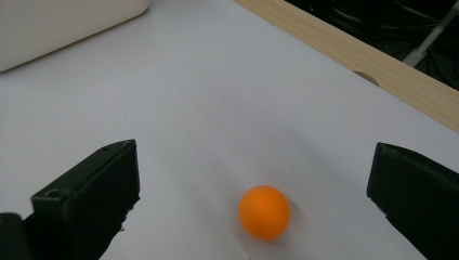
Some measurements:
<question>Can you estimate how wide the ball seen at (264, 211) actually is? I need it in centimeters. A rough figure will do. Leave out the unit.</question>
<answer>4</answer>
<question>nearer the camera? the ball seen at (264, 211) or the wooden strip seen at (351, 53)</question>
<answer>ball</answer>
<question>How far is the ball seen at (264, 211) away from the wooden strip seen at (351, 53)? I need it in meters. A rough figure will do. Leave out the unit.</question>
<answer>0.30</answer>
